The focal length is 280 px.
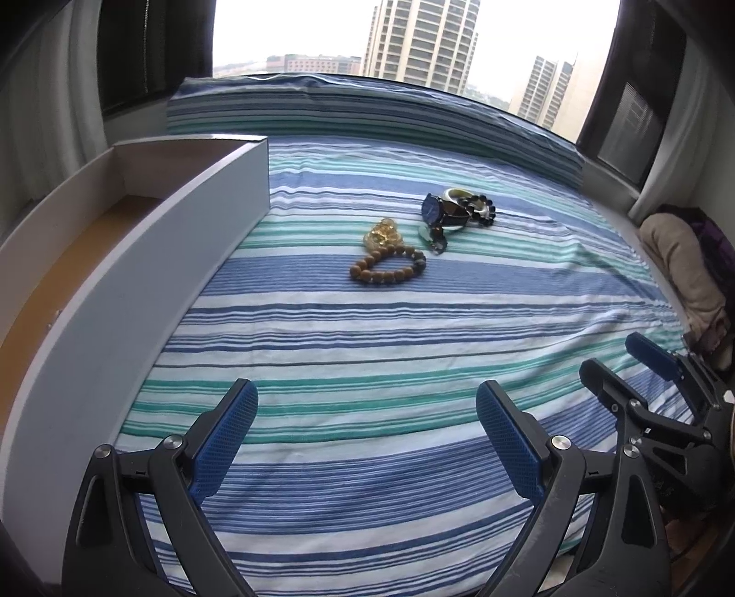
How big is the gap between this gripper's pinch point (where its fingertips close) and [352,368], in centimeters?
9.2

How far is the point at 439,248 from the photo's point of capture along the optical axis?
0.336m

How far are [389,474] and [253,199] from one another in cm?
30.1

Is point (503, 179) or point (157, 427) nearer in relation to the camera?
point (157, 427)

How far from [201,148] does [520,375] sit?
1.413 ft

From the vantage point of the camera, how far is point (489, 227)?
0.398 metres

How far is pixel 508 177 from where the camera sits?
0.571 metres

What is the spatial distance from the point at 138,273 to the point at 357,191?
321 mm

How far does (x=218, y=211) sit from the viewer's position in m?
0.232

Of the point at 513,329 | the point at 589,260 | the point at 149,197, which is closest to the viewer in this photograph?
the point at 513,329

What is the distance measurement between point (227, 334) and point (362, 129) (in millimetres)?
559

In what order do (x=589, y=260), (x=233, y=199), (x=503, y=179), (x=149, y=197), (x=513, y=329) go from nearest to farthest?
(x=233, y=199)
(x=513, y=329)
(x=149, y=197)
(x=589, y=260)
(x=503, y=179)

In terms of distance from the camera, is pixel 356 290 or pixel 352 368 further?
pixel 356 290

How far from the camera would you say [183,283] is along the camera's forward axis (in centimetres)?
21.1

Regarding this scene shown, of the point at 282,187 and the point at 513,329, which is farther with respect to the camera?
the point at 282,187

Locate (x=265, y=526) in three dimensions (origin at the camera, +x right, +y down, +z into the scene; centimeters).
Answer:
(-6.4, 14.3, 13.3)

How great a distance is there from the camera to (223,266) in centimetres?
26.9

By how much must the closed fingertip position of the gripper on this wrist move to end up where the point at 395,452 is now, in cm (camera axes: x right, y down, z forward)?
(2.2, 7.1, 5.1)

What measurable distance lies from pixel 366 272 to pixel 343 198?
15.8 cm

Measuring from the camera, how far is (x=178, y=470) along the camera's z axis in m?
0.055

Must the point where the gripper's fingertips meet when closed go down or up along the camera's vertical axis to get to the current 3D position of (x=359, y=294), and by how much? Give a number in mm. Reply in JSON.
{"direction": "up", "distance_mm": 44}

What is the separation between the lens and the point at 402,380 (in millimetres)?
219

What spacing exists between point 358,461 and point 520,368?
17.3 cm

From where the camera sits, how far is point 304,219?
0.336 metres

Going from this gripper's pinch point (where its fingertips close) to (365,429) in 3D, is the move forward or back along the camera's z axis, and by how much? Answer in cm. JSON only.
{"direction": "forward", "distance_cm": 6.0}

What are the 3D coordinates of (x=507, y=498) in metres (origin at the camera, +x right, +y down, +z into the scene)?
(0.110, 0.151, 0.161)

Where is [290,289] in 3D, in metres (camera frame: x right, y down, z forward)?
(-0.071, -0.014, 0.262)
